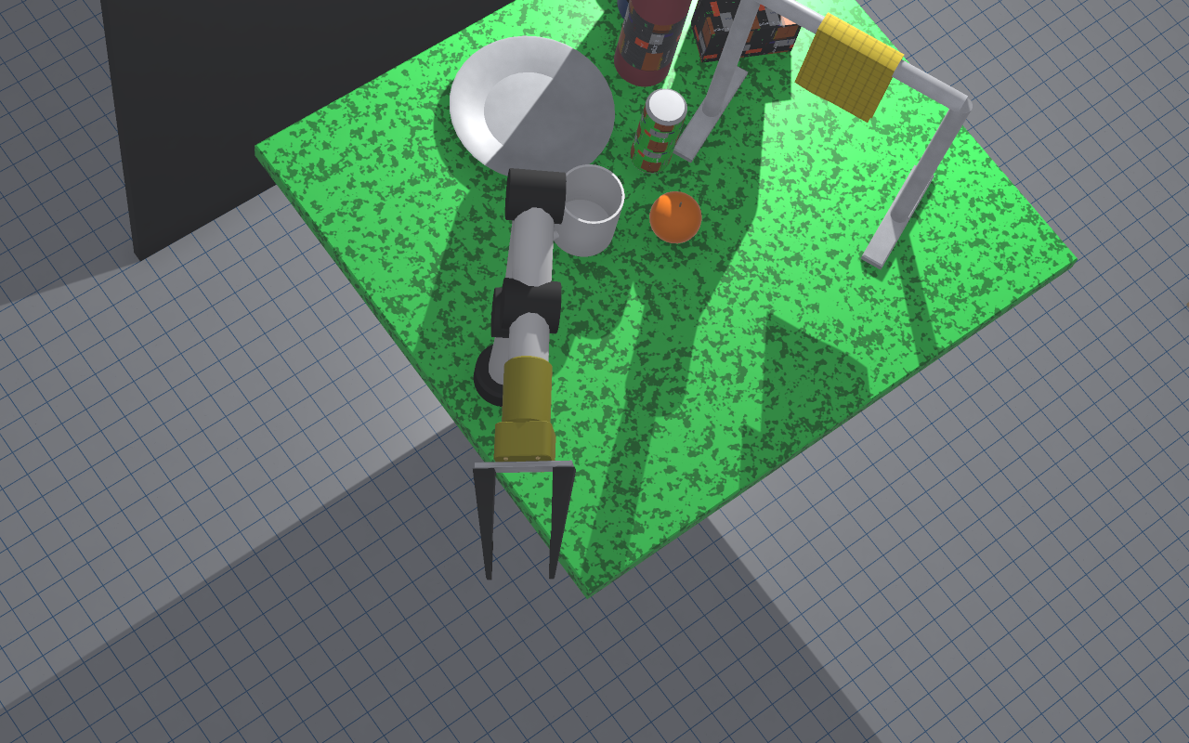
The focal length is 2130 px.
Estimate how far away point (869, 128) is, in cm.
284.2
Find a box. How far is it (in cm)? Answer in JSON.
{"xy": [760, 39], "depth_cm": 282.3}
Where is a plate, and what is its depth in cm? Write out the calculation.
Position in the image: (531, 106)
Edges: (449, 109), (613, 101)
Apparent size = √((613 - 449)² + (109 - 101)²) = 164 px
True size ≈ 21.4 cm
Depth = focal length · true size / apparent size = 2130 · 21.4 / 164 = 277.9 cm
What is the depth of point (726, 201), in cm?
276.8
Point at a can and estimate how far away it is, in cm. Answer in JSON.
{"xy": [658, 130], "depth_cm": 266.3}
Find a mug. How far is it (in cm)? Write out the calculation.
Position in the image: (589, 211)
Edges: (578, 255), (600, 166)
Apparent size = √((600 - 578)² + (255 - 166)²) = 92 px
True size ≈ 11.4 cm
Depth = focal length · true size / apparent size = 2130 · 11.4 / 92 = 263.9 cm
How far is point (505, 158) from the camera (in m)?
2.736
